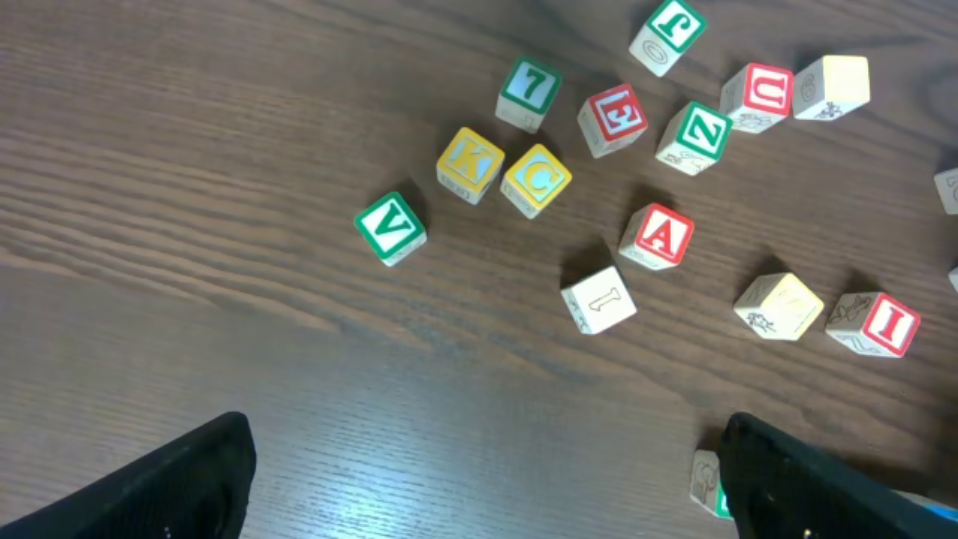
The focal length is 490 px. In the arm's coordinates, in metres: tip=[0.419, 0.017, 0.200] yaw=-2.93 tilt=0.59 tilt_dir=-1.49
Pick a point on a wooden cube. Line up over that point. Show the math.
Wooden cube: at (780, 307)
Spot straight below the gripper: (452, 369)
Offset right in the image: about 0.192 m
Offset up in the image: about 0.037 m
Image right, in the arm's axes = (cos(yaw), sin(yaw)) = (cos(-2.93), sin(-2.93)) = (-0.978, -0.210)
Image up, in the arm's axes = (-sin(yaw), cos(yaw)) = (0.210, -0.978)
Move = offset right * image right + offset up * image up = 0.192 * (-0.978, -0.210) + 0.037 * (0.210, -0.978) = (-0.180, -0.077) m
Goal = tip + move = (0.419, 0.017) + (-0.180, -0.077) = (0.239, -0.060) m
Distance to move = sqrt((-0.180)^2 + (-0.077)^2) = 0.196 m
Already lined up (within 0.02 m)? 0.196 >= 0.02, so no
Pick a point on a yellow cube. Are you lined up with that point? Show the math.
Yellow cube: at (536, 178)
Spot straight below the gripper: (452, 369)
Offset right in the image: about 0.046 m
Offset up in the image: about 0.111 m
Image right, in the arm's axes = (cos(yaw), sin(yaw)) = (cos(-2.93), sin(-2.93)) = (-0.978, -0.210)
Image up, in the arm's axes = (-sin(yaw), cos(yaw)) = (0.210, -0.978)
Move = offset right * image right + offset up * image up = 0.046 * (-0.978, -0.210) + 0.111 * (0.210, -0.978) = (-0.022, -0.118) m
Goal = tip + move = (0.419, 0.017) + (-0.022, -0.118) = (0.397, -0.101) m
Distance to move = sqrt((-0.022)^2 + (-0.118)^2) = 0.120 m
Lined up (within 0.02 m)? 0.120 >= 0.02, so no
